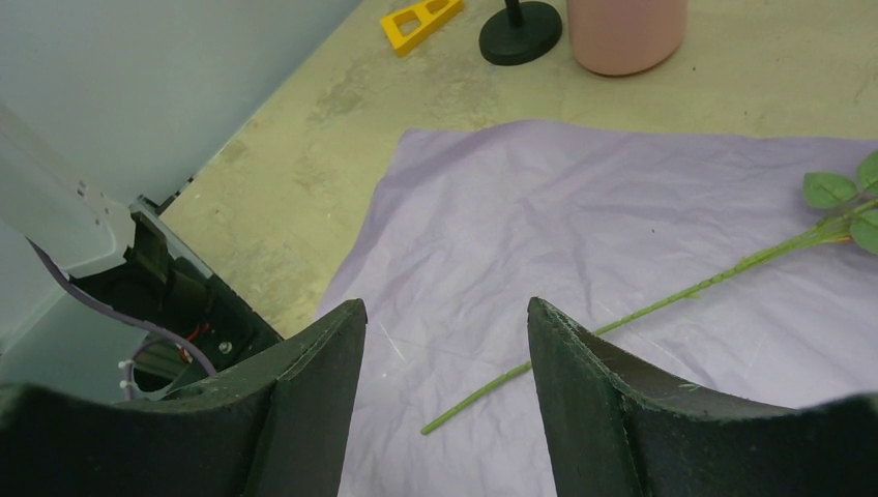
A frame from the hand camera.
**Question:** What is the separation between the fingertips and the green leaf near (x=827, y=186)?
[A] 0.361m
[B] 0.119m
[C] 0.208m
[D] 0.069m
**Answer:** [A]

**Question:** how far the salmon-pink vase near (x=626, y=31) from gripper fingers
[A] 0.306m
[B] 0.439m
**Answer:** [B]

